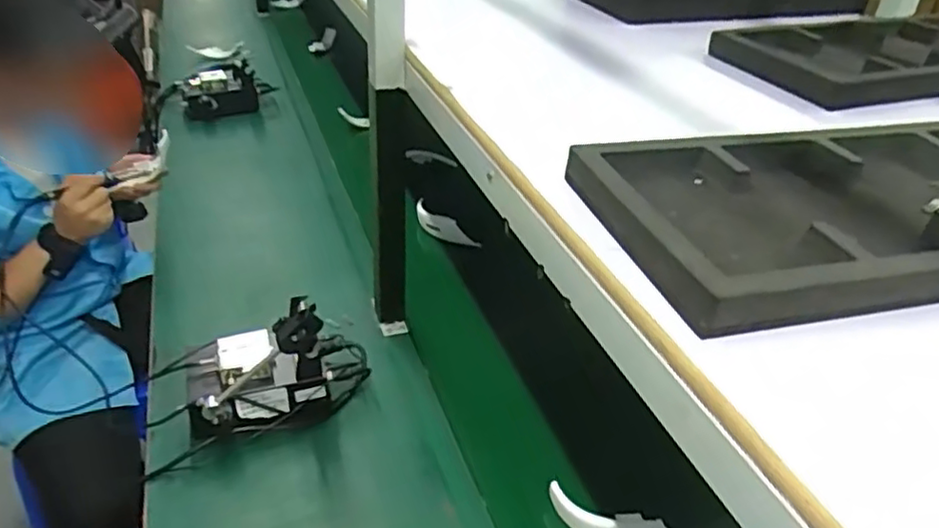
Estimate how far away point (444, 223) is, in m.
1.331
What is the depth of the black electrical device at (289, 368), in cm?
88.2
